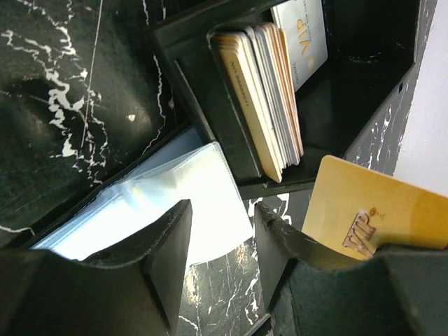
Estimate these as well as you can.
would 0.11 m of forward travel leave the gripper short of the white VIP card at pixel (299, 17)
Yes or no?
yes
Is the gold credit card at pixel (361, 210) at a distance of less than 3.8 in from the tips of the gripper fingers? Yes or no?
yes
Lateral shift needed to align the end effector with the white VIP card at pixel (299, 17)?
0.058 m to the right
